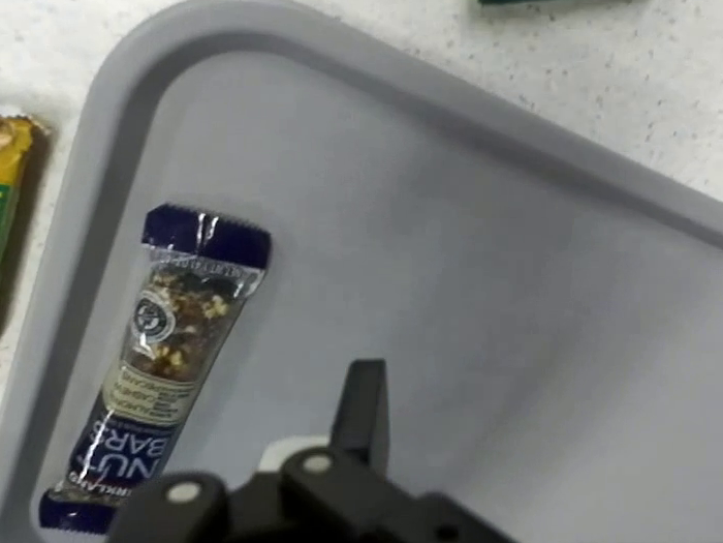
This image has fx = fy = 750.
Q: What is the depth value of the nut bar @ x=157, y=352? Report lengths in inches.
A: about 11.9 inches
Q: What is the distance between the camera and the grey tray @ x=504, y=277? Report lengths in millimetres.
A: about 321 millimetres
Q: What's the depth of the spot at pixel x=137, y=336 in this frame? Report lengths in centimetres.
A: about 30.1 centimetres
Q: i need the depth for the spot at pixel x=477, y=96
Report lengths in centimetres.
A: about 26.6 centimetres
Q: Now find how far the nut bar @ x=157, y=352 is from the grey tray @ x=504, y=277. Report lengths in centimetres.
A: about 14.4 centimetres
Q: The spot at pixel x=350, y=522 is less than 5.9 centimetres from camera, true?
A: no
